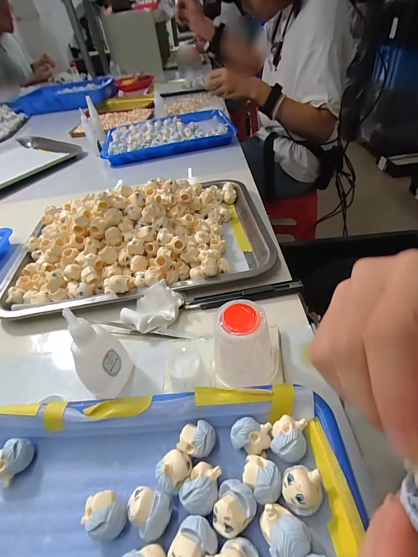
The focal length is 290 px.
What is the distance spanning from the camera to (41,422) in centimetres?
22.3

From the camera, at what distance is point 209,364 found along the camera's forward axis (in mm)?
260

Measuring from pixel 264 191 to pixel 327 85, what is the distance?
0.33 metres

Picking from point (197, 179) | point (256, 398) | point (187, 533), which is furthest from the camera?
point (197, 179)

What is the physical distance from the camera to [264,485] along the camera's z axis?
17.6 centimetres

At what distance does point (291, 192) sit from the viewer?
3.233 feet

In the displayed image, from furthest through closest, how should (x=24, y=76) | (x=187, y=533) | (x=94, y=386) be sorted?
(x=24, y=76) > (x=94, y=386) > (x=187, y=533)

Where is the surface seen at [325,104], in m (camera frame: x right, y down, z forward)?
(0.299, -0.447, 0.736)

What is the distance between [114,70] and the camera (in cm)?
148.0

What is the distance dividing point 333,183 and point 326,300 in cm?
53.5

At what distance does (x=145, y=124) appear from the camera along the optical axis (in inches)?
31.21

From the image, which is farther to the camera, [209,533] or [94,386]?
[94,386]

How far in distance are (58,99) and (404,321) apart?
4.509ft

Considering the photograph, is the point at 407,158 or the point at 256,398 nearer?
the point at 256,398

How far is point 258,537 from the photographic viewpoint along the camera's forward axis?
0.570 ft

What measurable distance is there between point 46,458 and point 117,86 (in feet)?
4.69

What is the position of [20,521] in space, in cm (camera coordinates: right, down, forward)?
(-12.8, 16.5, 19.5)

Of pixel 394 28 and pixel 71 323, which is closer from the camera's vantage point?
pixel 71 323

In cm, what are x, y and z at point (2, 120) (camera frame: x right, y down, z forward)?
(-71.4, -54.7, 99.2)

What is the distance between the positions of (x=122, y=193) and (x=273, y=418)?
339 mm

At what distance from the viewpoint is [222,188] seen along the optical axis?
496 mm

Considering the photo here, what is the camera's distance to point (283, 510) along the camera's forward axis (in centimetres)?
17.1

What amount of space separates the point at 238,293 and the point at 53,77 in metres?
2.17
